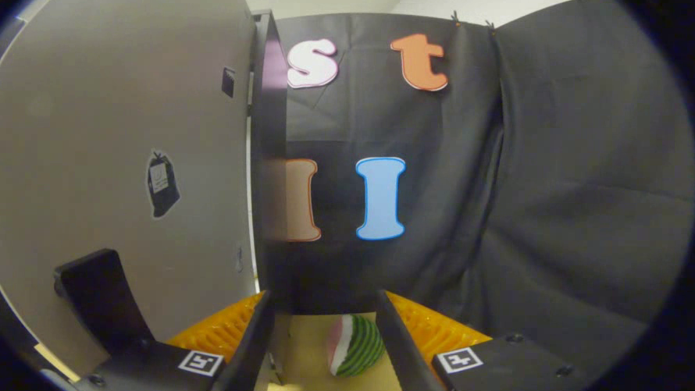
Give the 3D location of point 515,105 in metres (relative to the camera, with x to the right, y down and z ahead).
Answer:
(0.516, -0.310, 0.613)

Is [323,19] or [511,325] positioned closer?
[511,325]

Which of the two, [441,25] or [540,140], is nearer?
[540,140]

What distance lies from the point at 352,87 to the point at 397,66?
0.161m

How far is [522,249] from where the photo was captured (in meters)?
0.587

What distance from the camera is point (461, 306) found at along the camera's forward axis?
798 mm

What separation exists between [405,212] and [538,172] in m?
0.424

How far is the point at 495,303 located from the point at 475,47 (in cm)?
94.8

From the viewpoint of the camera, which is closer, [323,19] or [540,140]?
[540,140]

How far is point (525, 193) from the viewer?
58.8cm

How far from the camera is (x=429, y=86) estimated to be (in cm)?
67.8

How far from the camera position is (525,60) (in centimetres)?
52.6

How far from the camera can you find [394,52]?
675mm

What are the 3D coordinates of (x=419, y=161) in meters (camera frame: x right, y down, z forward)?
(0.215, -0.116, 0.733)

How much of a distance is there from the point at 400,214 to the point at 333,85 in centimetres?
49.5

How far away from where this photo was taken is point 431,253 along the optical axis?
0.769m

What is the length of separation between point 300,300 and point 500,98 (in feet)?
3.414

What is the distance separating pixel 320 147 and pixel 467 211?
1.641 feet

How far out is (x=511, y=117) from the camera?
63.0cm

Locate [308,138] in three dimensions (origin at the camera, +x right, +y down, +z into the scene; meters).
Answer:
(-0.113, -0.194, 0.736)

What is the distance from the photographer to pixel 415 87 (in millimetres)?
685
